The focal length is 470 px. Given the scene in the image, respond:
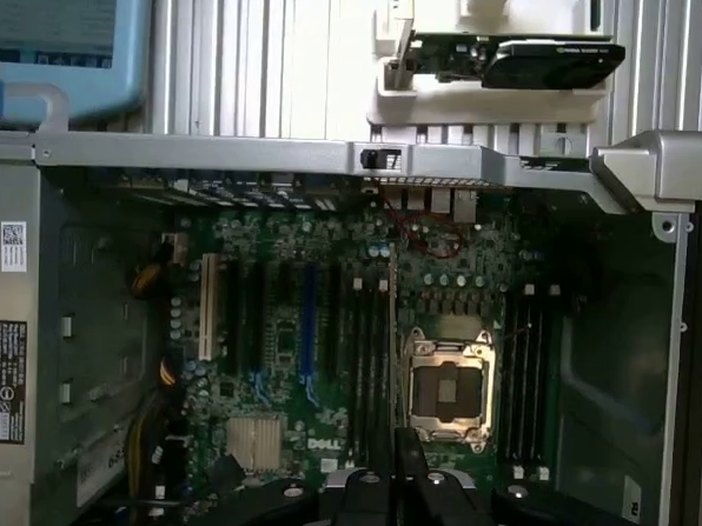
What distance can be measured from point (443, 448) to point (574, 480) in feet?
0.332

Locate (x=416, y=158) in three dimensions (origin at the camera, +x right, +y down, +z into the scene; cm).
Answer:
(3.2, -5.2, 22.9)

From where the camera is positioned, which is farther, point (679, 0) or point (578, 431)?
point (679, 0)

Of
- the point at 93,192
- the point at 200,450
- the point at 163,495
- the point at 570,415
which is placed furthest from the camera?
the point at 200,450

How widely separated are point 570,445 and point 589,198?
0.692 feet

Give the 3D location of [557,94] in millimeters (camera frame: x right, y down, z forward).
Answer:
(166, -136, 369)

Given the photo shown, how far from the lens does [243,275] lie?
0.382 metres

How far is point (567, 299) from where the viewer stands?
37.2cm

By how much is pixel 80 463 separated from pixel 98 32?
1.044 feet

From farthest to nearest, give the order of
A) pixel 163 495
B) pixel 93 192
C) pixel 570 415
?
pixel 570 415 → pixel 163 495 → pixel 93 192

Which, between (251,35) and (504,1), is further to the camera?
(251,35)

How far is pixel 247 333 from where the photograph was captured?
384 millimetres

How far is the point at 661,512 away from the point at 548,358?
6.13 inches

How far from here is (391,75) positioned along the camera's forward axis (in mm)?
356

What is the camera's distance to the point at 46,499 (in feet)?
0.836

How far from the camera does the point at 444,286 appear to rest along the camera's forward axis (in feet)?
1.247

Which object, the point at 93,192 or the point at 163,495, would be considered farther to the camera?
the point at 163,495

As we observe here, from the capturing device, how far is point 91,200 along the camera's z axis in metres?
0.281

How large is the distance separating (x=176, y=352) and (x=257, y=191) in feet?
0.568

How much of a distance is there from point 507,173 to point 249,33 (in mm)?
273

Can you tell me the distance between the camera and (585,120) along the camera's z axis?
394mm

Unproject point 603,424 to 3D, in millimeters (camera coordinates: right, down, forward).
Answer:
(172, 110, 309)

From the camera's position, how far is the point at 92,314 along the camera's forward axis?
0.288 m
